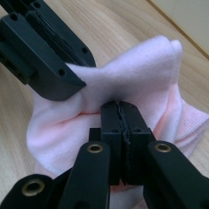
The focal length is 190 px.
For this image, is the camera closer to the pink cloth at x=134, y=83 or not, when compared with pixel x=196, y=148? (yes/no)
yes

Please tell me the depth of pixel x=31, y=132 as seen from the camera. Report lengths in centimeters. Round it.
Roughly 9 cm from the viewpoint.

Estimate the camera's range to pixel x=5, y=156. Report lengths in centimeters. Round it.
Its depth is about 11 cm.

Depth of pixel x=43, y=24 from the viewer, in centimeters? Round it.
Around 8 cm.

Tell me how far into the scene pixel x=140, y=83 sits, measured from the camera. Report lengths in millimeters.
About 82 mm.

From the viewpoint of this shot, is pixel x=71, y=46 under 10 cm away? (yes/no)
yes

